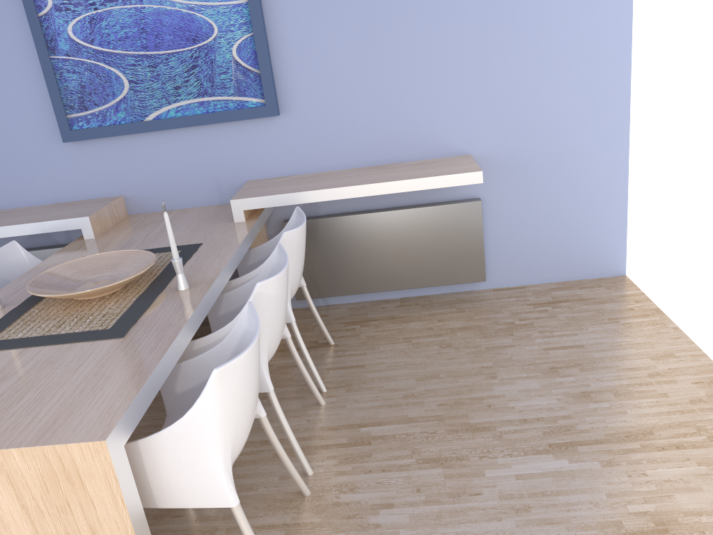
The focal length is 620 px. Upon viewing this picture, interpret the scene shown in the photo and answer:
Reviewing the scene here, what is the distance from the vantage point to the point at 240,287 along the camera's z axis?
8.58ft

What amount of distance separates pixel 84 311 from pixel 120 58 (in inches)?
66.6

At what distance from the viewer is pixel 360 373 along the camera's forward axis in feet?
9.96

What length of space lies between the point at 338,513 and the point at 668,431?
1283mm

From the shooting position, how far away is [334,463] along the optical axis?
2413 mm

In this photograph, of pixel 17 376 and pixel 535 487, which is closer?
pixel 17 376

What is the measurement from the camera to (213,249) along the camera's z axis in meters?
2.83

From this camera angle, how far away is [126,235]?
10.8 feet

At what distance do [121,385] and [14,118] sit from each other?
2.55 metres

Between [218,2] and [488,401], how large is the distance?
2415mm

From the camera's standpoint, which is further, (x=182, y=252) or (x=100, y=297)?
(x=182, y=252)

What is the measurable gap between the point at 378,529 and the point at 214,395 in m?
0.83

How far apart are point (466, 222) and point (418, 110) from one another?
70 cm

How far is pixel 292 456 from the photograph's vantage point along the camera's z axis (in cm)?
249

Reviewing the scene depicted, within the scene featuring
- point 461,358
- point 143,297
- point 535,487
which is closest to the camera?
point 535,487

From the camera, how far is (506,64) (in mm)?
3343

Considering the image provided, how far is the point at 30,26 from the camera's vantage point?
3.30 metres

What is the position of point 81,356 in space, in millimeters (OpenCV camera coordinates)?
(-861, 277, 1930)

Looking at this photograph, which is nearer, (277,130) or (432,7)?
(432,7)

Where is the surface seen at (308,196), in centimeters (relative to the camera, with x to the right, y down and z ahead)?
(-25, -37, 317)

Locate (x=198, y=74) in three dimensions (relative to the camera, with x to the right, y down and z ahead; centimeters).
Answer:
(-86, -105, 336)

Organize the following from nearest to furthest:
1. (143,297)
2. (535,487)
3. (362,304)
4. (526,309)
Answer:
1. (535,487)
2. (143,297)
3. (526,309)
4. (362,304)

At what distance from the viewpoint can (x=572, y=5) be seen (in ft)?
10.6
